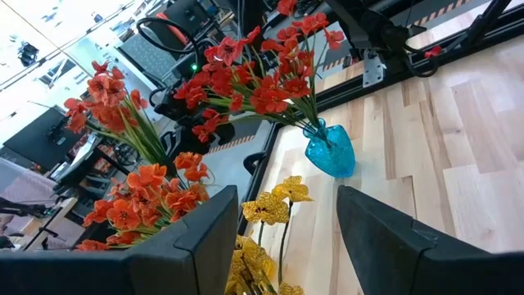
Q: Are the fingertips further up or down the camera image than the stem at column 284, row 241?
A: up
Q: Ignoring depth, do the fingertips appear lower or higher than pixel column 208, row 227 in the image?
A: higher
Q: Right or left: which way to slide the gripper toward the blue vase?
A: right
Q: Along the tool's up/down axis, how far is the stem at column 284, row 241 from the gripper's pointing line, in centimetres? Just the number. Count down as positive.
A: +29.0
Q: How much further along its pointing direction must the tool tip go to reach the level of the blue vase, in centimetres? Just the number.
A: 36.6
